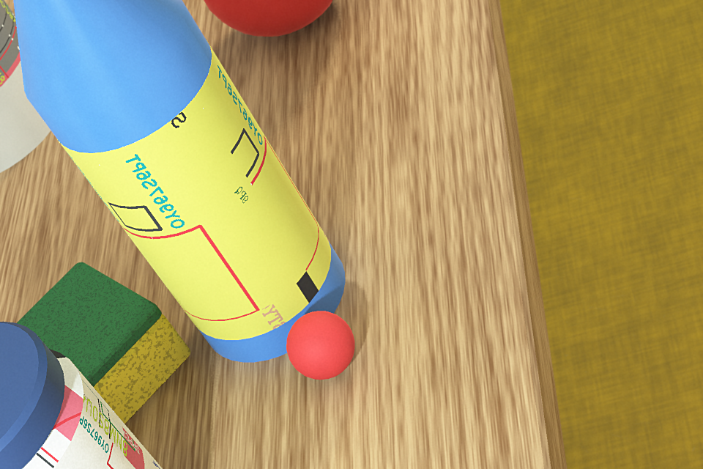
**Question:** What is the distance between the camera and the ball at <320, 345>?
A: 116.4 cm
B: 56.2 cm
**Answer:** B

**Question:** Please tell me the depth of point <478, 258> as seen from the camera.
A: 38.6 cm
B: 59.2 cm
**Answer:** B

**Question:** Distance from camera to point <167, 60>: does it exceed 32 cm?
A: No
B: Yes
**Answer:** B

**Question:** At what distance from the camera does point <195, 130> appear?
A: 76.5 cm
B: 111.0 cm
C: 52.7 cm
D: 36.3 cm
**Answer:** C

